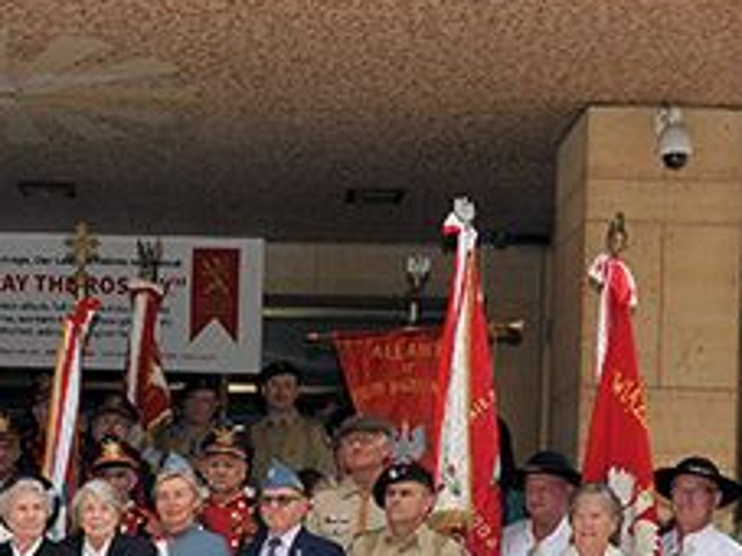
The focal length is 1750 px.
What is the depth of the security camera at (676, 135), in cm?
939.8
